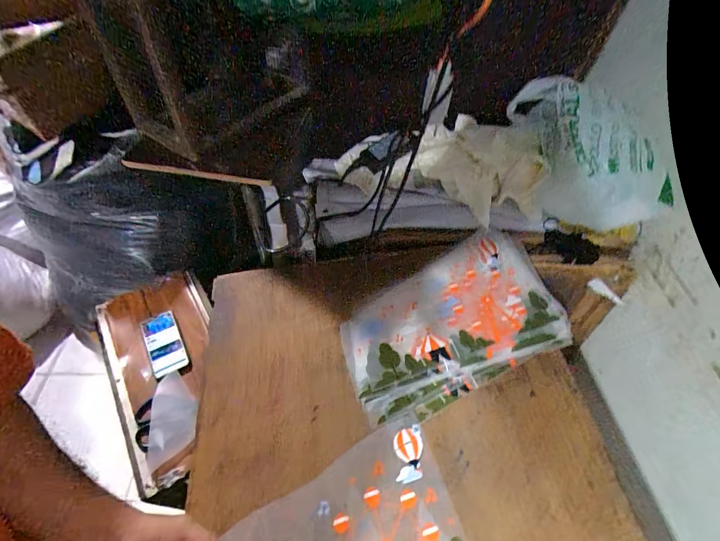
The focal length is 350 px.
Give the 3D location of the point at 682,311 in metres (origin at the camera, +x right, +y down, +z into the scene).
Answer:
(0.655, 0.084, 0.705)

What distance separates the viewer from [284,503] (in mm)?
463

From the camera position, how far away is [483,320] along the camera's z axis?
62.8 cm

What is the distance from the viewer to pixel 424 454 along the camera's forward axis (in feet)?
1.666

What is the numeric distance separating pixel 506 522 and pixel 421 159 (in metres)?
0.661

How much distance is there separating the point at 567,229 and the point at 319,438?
658mm

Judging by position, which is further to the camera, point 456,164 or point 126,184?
point 126,184

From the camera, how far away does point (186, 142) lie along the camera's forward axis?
91.3 centimetres

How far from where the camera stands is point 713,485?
2.083ft

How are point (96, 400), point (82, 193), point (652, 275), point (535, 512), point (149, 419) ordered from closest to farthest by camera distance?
point (535, 512)
point (149, 419)
point (652, 275)
point (82, 193)
point (96, 400)

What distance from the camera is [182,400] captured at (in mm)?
718

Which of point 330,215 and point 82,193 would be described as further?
point 82,193

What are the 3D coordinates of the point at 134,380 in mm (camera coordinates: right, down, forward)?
(-482, 234, 741)

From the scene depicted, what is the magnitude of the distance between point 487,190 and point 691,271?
1.396ft

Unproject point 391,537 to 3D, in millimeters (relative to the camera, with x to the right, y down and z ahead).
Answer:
(41, 347, 452)

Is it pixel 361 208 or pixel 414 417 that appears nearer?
pixel 414 417

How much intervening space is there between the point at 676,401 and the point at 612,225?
14.75 inches

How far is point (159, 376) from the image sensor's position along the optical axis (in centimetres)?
75.1

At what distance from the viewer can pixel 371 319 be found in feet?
2.028

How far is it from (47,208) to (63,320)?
532 mm

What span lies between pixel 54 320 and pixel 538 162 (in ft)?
5.531

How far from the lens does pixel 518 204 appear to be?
75.9 cm

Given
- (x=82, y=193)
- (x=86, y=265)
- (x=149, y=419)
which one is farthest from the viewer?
(x=86, y=265)
